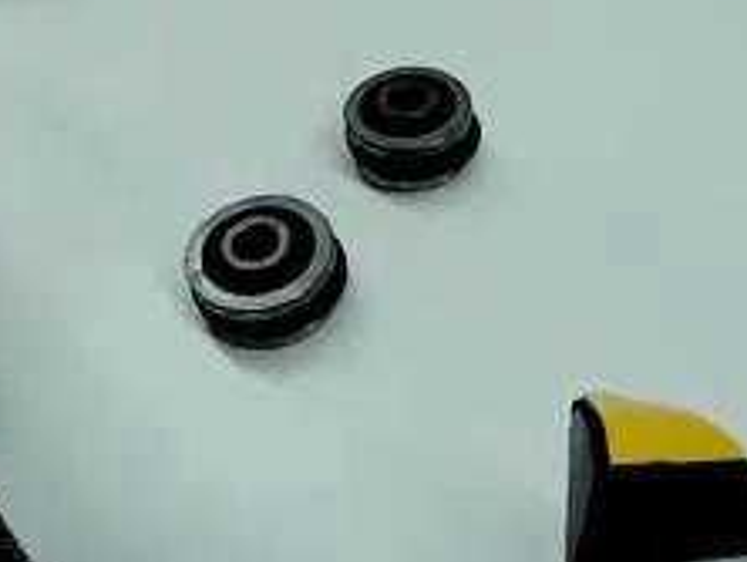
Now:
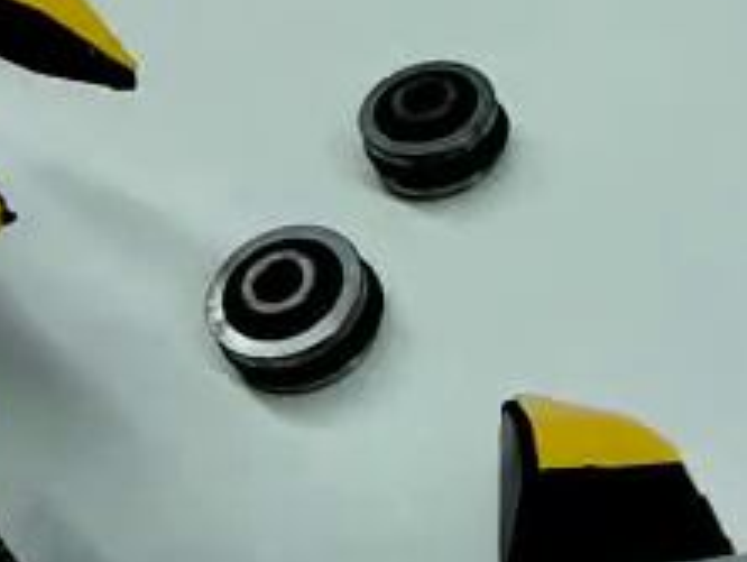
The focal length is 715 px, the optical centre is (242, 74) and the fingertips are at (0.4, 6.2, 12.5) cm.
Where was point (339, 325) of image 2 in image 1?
[306, 289]
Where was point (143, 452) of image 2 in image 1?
[107, 379]
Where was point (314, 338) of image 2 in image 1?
[282, 297]
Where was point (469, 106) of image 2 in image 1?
[447, 110]
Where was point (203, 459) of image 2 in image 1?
[168, 394]
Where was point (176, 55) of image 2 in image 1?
[158, 21]
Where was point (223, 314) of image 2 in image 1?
[201, 266]
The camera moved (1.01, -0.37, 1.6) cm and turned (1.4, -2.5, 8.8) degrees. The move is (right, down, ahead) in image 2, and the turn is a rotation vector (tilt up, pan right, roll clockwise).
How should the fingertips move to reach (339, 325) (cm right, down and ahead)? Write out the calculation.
Match in image 1: (306, 289)
Lens distortion: small
With the camera's turn undone = (306, 289) rotated by (-1.4, 2.5, -8.8) degrees = (372, 295)
Disparity in x = 372 - 339 = 33 px
Pixels from centre = 372 - 242 = 130 px
Depth = (focal length × move right - pixels from centre × move ahead) / disparity = (715 × 1.01 - 130 × 1.6) / 33 = (722.15 - 208) / 33 = 514.15 / 33 = 15.6 cm
Right of the camera ≈ 2.2 cm
Down from the camera ≈ 5.8 cm
From the fingertips = (right, down, depth) - fingertips = (2.2, 5.8, 15.6) - (0.4, 6.2, 12.5) = (1.8, -0.4, 3.1) cm
Between the fingers? no
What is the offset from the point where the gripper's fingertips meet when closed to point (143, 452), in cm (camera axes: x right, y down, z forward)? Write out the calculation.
Match in image 1: (107, 379)
Lens distortion: too large to triangulate
Depth by eye ≈ 16.3 cm
Right of the camera ≈ -2.5 cm
Down from the camera ≈ 9.6 cm
From the fingertips = (right, down, depth) - fingertips = (-2.5, 9.6, 16.3) - (0.4, 6.2, 12.5) = (-2.9, 3.4, 3.8) cm
Between the fingers? no
